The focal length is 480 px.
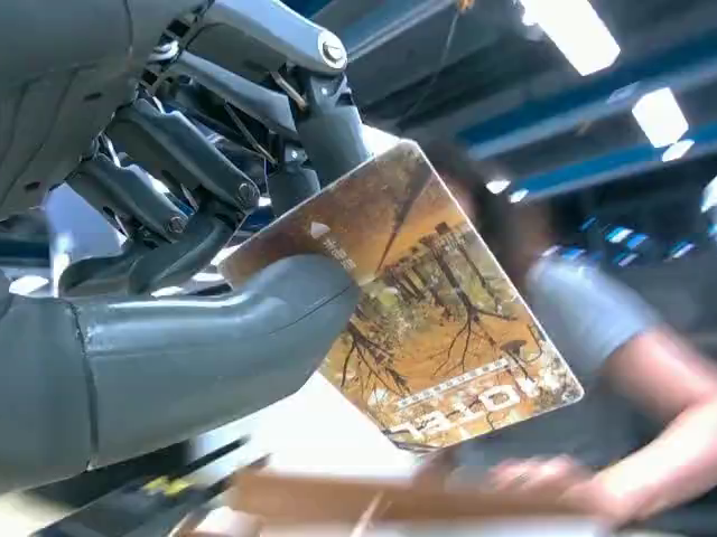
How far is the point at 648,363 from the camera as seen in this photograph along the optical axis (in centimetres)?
58.7

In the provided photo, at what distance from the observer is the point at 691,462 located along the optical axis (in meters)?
0.507

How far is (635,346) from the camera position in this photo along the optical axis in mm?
597

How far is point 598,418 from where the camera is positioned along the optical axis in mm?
650

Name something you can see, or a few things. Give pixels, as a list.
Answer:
- card [422, 313]
